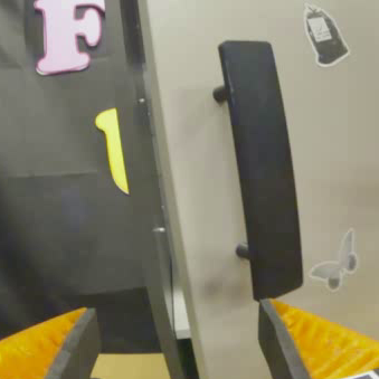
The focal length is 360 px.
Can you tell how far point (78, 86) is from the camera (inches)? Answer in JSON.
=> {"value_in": 39}
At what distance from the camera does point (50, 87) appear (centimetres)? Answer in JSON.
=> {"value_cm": 97}
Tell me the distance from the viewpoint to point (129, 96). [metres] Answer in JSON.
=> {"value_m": 0.31}
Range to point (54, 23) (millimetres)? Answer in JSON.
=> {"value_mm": 981}
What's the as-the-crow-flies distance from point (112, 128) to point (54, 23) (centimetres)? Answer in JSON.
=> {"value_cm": 46}
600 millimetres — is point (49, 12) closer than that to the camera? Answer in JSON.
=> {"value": false}
